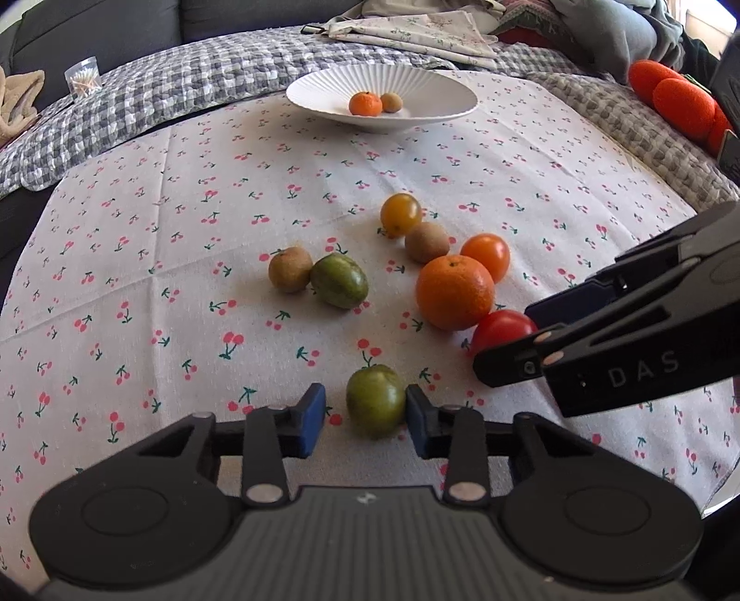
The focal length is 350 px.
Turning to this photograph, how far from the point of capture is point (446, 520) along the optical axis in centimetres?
5.2

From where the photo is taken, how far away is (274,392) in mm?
168

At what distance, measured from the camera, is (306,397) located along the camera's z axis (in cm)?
12.9

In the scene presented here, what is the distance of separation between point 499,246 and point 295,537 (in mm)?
194

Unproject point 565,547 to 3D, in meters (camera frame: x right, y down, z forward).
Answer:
(0.033, 0.039, 0.040)

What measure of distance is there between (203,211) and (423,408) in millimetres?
237

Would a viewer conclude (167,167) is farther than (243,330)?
Yes

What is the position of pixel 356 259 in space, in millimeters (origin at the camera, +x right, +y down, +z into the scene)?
(-6, -33, 220)

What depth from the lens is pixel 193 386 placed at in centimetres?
16.7

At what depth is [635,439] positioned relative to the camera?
0.145 m

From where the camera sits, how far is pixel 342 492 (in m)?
0.061

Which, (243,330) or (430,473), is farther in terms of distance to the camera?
(243,330)

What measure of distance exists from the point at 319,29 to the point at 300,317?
0.696m

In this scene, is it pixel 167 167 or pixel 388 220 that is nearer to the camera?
pixel 388 220

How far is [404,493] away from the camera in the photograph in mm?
60

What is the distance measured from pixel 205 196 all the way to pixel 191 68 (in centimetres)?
31.4

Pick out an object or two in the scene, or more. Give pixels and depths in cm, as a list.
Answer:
- green tomato [376, 400]: 13.7 cm
- grey checked quilt [162, 93]: 35.7 cm

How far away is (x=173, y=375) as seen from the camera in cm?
17.0
